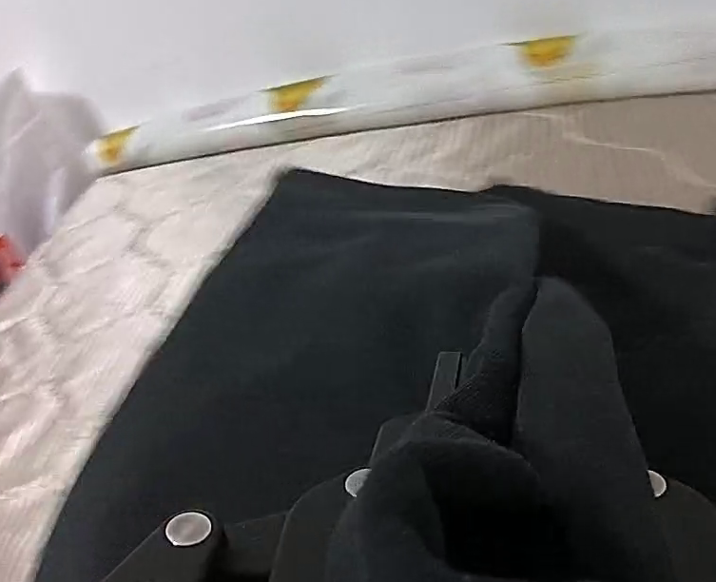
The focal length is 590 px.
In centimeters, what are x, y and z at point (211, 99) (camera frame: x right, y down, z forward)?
(-17.2, -20.6, 62.3)

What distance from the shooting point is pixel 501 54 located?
493 mm

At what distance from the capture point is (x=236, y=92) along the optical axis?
61.3 cm

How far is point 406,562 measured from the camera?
6.4 centimetres

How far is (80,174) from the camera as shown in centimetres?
65.6

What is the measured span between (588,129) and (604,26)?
0.428 ft

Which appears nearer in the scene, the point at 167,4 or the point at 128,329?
the point at 128,329

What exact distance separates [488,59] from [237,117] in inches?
10.34

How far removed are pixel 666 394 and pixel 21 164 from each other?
2.501 feet

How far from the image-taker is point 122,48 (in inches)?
24.21

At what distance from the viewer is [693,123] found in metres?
0.39

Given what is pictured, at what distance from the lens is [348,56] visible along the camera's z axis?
22.40 inches

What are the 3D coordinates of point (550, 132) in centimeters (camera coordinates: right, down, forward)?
(15.2, -12.7, 44.0)

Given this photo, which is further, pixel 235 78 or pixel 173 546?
pixel 235 78

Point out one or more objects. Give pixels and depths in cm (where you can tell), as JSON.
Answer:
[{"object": "garment", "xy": [342, 335]}, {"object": "long bolster", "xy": [494, 87], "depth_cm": 48.1}]

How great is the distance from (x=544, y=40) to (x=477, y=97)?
0.287 feet

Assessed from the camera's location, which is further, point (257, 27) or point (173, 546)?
point (257, 27)

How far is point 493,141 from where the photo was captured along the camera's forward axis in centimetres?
45.3
